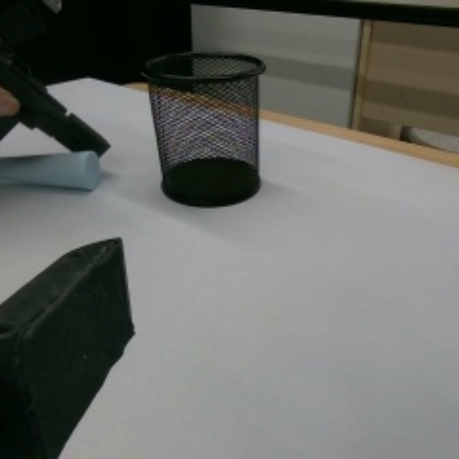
Q: If the handle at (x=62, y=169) drifted to the right in the image, would it gain clearance from the cup?
A: no
Q: Suppose the picture is reflected across a vertical line. Would the cup then sit to the right or left of the handle?
A: left
Q: Looking from the bottom of the picture upward, is the handle seen earlier than the cup?
A: yes
